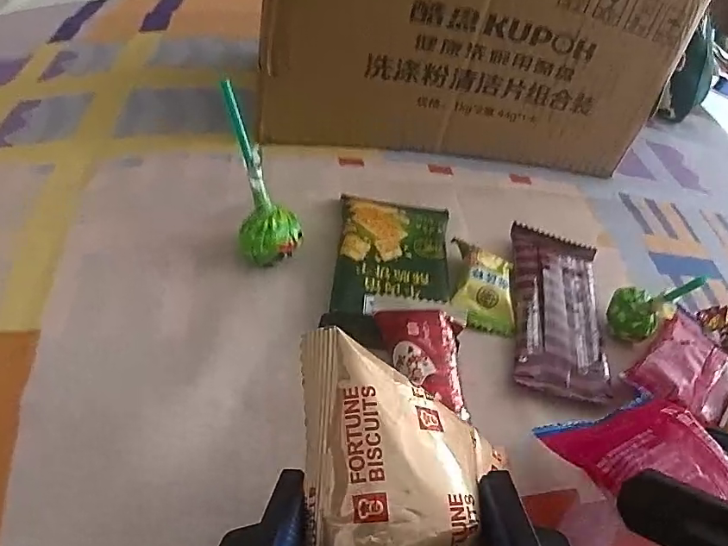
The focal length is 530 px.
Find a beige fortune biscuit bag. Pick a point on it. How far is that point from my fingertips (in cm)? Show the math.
Where the fingertips would meet: at (392, 488), depth ≈ 13.1 cm
Beige fortune biscuit bag: at (392, 466), depth ≈ 10.6 cm
Forward = object depth − fingertip depth = 10.6 − 13.1 = -2.5 cm
Right of the fingertips ≈ 0.0 cm
Down from the fingertips ≈ -1.1 cm
Total distance = √(forward² + right² + down²) = √((-2.5)² + 0.0² + (-1.1)²) = 2.7 cm
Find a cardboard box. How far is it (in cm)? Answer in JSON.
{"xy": [431, 18], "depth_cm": 21.7}
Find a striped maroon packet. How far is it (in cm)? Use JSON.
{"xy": [561, 353], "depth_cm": 21.0}
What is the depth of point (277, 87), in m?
0.238
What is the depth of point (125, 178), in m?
0.234
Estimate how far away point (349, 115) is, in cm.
26.0
